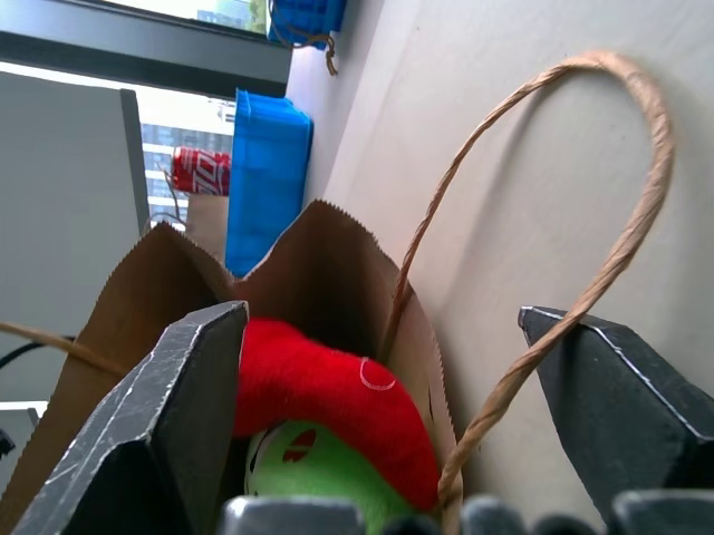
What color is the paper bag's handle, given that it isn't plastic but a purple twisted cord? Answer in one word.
Tan
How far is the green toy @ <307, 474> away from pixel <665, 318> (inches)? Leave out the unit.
4.2
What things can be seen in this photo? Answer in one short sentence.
There is a brown paper bag with twisted handles holding red and green soft items, a blue plastic bin, a red can, a window and dark gripper fingers.
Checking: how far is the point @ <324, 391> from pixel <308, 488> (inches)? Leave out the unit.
1.2
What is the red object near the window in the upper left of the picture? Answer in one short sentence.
It is a red drink can with white lettering.
